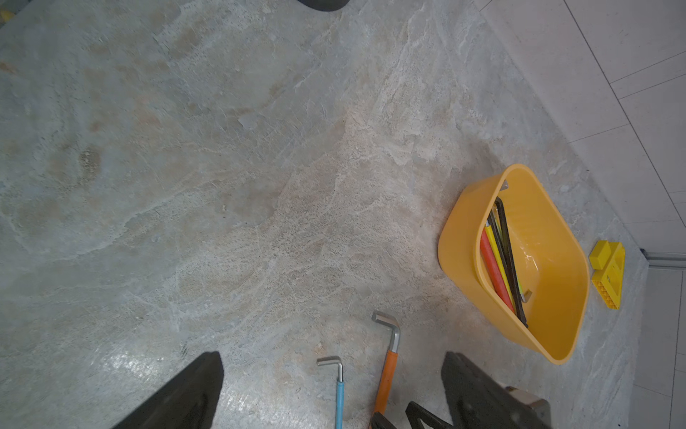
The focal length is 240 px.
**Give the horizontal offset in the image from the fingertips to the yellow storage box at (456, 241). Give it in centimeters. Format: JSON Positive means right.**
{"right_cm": 14.5}

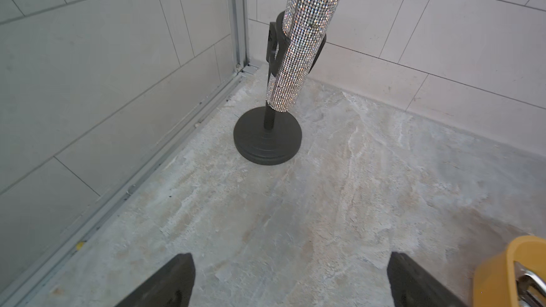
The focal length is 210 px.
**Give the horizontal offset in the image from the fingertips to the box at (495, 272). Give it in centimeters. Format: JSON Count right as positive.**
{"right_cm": 20.5}

